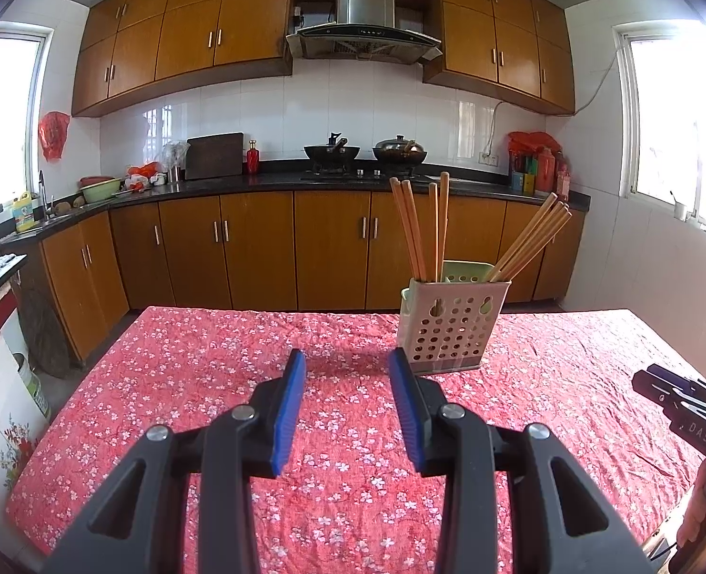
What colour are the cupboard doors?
The cupboard doors are brown.
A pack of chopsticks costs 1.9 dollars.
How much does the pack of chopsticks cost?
1.9 dollars
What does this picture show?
A robot gripper is over a table in a kitchen, with a plastic holder of wooden sticks on the table and cupboards, a counter and a stove behind it.
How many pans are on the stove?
There are two pans on the stove.
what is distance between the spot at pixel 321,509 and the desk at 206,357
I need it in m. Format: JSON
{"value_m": 0.28}
